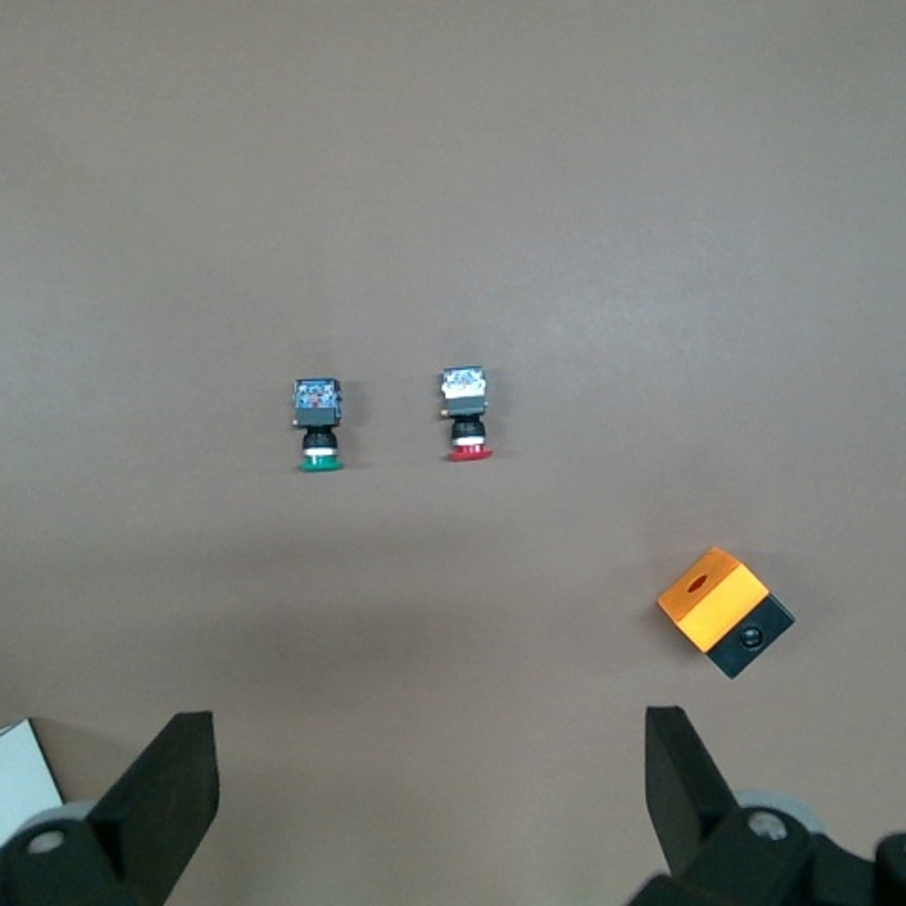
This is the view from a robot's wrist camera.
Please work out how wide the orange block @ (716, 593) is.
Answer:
roughly 7.2 cm
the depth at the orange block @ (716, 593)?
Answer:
roughly 57.8 cm
